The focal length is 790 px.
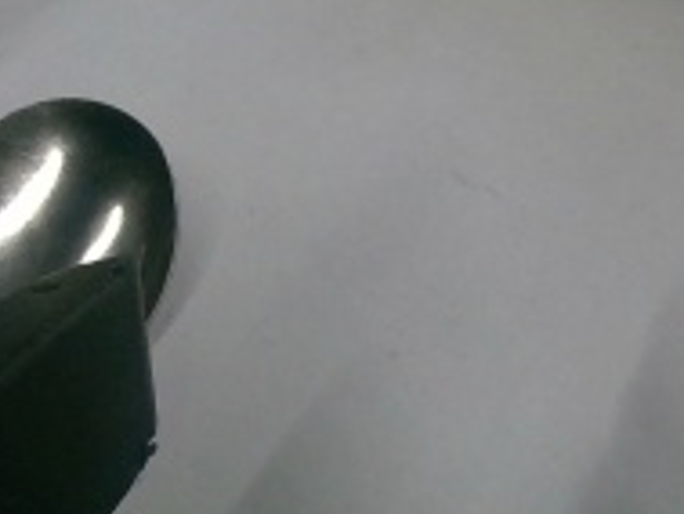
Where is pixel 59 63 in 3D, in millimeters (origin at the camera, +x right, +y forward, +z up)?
(-58, 172, 41)

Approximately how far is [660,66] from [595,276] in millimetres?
68

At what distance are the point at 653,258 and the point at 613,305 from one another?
0.01 meters

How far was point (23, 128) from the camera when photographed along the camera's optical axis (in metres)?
0.14

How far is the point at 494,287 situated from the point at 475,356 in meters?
0.01

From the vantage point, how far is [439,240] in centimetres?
14.9

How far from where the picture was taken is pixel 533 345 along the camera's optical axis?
13.7 centimetres

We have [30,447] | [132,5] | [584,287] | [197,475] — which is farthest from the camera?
[132,5]

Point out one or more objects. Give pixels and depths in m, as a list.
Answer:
- metal spoon (56, 208): 0.131 m

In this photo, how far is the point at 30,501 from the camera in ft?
0.23

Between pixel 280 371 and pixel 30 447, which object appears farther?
pixel 280 371

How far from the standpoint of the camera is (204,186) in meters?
0.15

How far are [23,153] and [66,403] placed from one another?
72 mm

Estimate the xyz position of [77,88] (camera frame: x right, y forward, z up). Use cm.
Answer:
(-5.3, 16.8, 3.5)

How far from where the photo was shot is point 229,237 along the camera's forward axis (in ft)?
0.49

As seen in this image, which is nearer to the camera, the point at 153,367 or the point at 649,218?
the point at 153,367

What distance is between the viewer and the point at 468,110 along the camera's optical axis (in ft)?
0.56

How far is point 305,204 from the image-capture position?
0.15 meters
